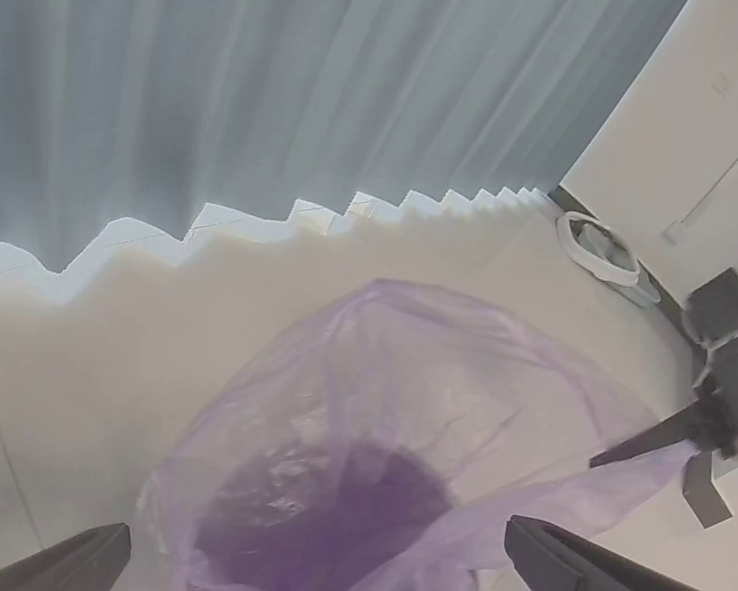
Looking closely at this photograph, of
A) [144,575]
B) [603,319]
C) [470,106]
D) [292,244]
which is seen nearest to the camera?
[144,575]

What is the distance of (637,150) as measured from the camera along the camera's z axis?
5.620 ft

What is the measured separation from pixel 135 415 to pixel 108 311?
0.180 metres

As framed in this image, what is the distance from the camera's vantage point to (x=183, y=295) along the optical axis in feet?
2.010

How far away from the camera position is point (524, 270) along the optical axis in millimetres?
1266

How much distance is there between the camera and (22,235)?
451mm

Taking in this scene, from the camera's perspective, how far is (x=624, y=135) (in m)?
1.726

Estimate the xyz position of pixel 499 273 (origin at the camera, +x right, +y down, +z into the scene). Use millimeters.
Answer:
(383, -67, 1172)

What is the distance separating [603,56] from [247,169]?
4.402ft

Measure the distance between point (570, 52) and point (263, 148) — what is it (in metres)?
1.010

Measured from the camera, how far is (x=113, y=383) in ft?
1.501

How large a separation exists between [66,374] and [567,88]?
1582 mm

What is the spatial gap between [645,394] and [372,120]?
3.787 feet

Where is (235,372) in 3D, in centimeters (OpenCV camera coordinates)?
(-19.5, 11.2, 56.0)

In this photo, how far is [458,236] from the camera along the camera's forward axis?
120.8 cm

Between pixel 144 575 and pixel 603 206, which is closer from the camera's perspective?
pixel 144 575

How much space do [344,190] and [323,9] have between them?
0.413 meters

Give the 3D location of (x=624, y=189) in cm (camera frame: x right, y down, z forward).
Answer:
(124.6, -52.2, 180.1)

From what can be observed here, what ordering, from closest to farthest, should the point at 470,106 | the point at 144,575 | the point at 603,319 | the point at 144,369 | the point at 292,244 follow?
the point at 144,575 < the point at 144,369 < the point at 292,244 < the point at 470,106 < the point at 603,319

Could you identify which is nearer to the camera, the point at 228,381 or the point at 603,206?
the point at 228,381

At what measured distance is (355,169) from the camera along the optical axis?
86.8 centimetres

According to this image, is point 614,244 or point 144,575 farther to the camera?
point 614,244

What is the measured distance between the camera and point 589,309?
4.399ft
